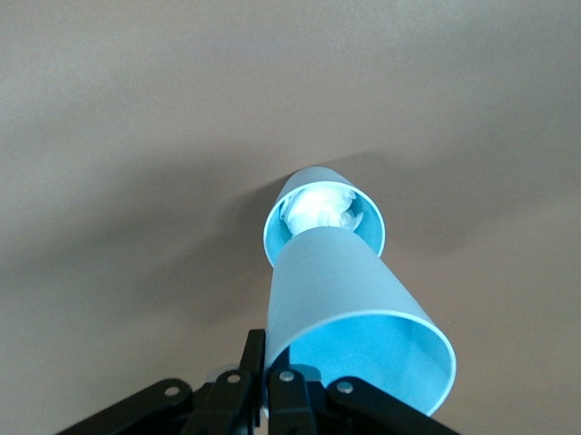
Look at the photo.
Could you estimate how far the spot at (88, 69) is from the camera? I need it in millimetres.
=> 261
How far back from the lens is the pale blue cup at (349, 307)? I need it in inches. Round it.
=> 5
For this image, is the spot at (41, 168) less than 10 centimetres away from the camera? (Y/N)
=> N
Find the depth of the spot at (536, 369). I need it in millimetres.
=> 371
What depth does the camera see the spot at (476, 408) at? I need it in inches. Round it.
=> 15
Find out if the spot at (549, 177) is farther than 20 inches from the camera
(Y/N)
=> N
